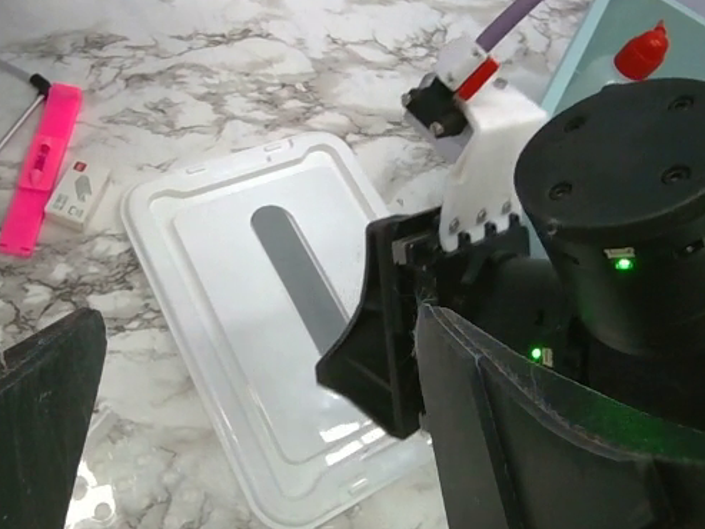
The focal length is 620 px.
With the spot at (205, 505) as zero, what's the depth of the spot at (276, 30), in centimeters? About 21.4 centimeters.
With the spot at (455, 439) as zero, what's the depth of the spot at (136, 355), in centimeters? About 31.4 centimeters.
With the spot at (426, 355) as zero, what's the depth of the spot at (399, 499), in centimeters? About 30.9 centimeters.
Less than 3.5 centimeters from the camera: is that where the spot at (585, 525) is? No.
how far away is the spot at (276, 30) from the spot at (585, 525)
(in centimeters) About 62.0 centimeters.
The spot at (426, 355) to the spot at (399, 499), how far, in centimeters? About 34.3 centimeters.
